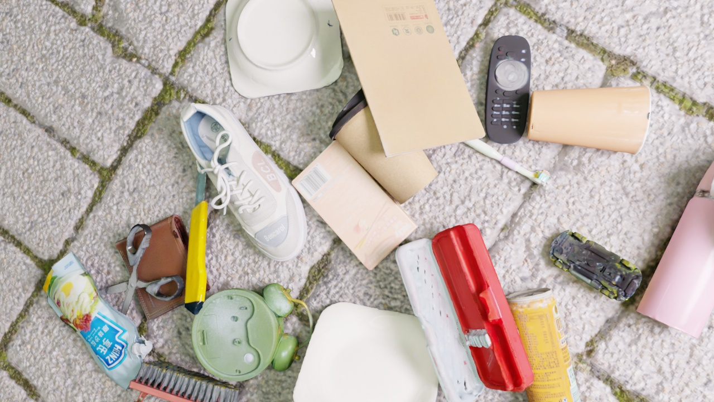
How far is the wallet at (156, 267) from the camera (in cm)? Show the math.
Edges: (137, 224), (173, 309)
True span ≈ 12.8 cm
Span in pixels = sqrt((173 - 137)^2 + (309 - 224)^2) = 92 px
Focal length ≈ 510 px
Distance = focal length * true span / span in pixels = 510 * 12.8 / 92 = 71.0 cm
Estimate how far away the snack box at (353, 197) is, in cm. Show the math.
Edges: (313, 160), (394, 249)
True span ≈ 15.7 cm
Span in pixels = sqrt((394 - 313)^2 + (249 - 160)^2) = 120 px
Distance = focal length * true span / span in pixels = 510 * 15.7 / 120 = 66.7 cm
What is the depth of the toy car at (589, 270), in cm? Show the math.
Edges: (552, 241), (636, 289)
True span ≈ 11.6 cm
Span in pixels = sqrt((636 - 552)^2 + (289 - 241)^2) = 97 px
Distance = focal length * true span / span in pixels = 510 * 11.6 / 97 = 61.0 cm
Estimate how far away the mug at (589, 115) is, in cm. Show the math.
Edges: (530, 108), (649, 122)
True span ≈ 14.1 cm
Span in pixels = sqrt((649 - 530)^2 + (122 - 108)^2) = 120 px
Distance = focal length * true span / span in pixels = 510 * 14.1 / 120 = 59.9 cm
